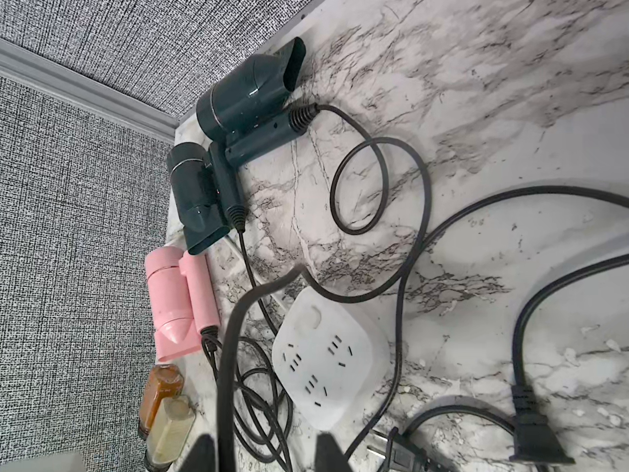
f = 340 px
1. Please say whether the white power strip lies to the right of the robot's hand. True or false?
True
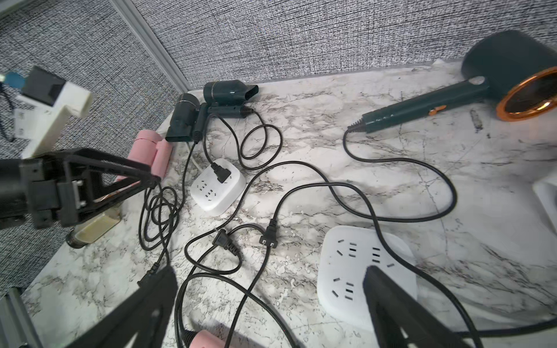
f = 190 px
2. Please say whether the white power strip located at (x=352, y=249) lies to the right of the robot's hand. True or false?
True
